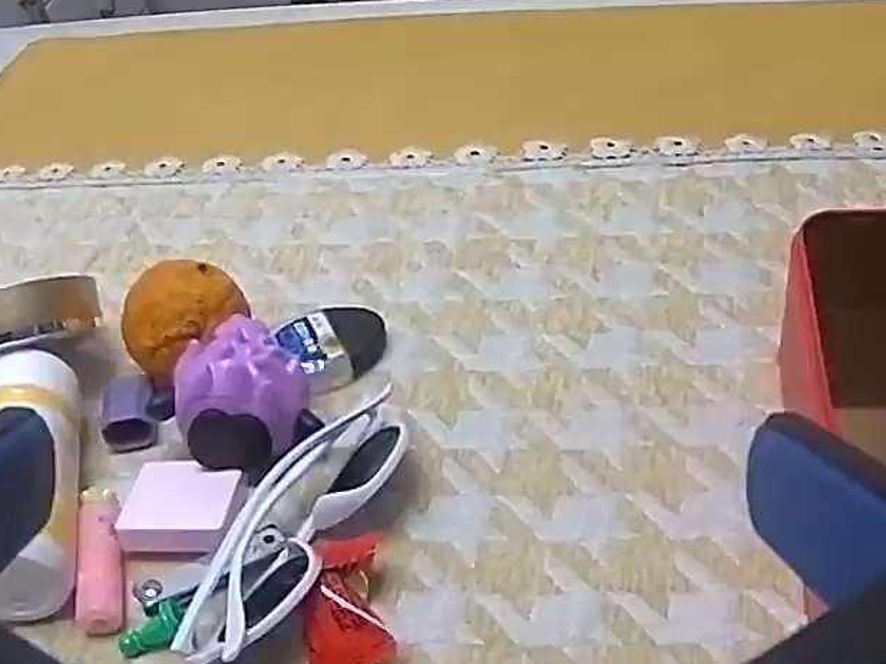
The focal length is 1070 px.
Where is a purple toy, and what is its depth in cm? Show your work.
Position in the image: (241, 399)
Edge pixels: (192, 346), (280, 453)
Apparent size = √((280 - 192)² + (453 - 346)²) = 139 px
True size ≈ 5.2 cm
Depth = focal length × true size / apparent size = 1070 × 5.2 / 139 = 40.0 cm
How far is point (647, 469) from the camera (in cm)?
37.5
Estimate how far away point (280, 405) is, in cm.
38.5
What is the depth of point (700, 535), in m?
0.346
